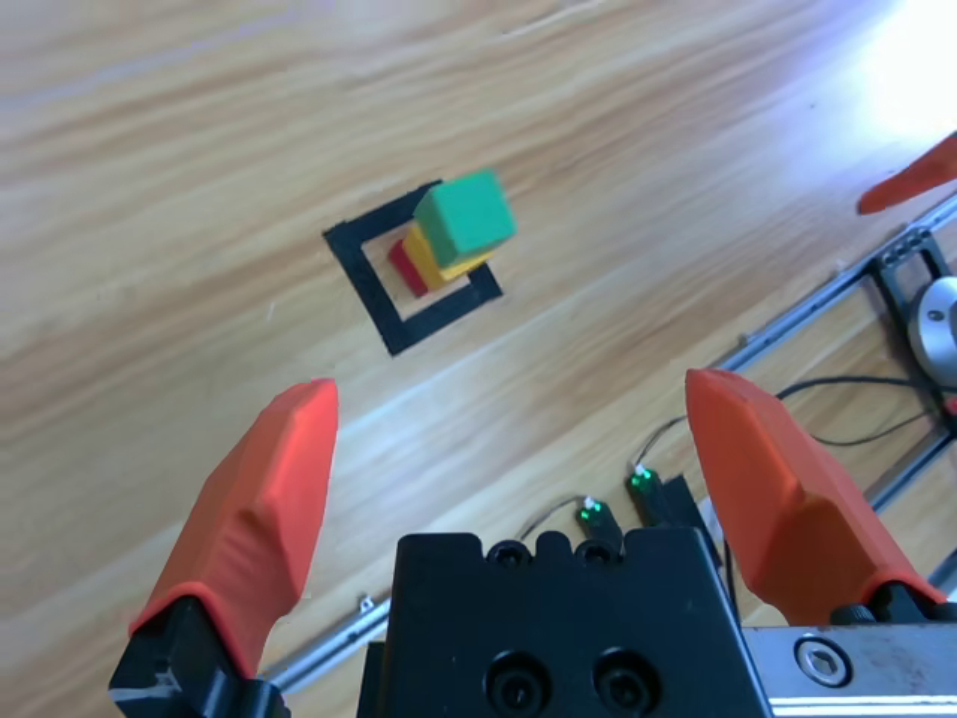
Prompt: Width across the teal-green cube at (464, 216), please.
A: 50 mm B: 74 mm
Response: A

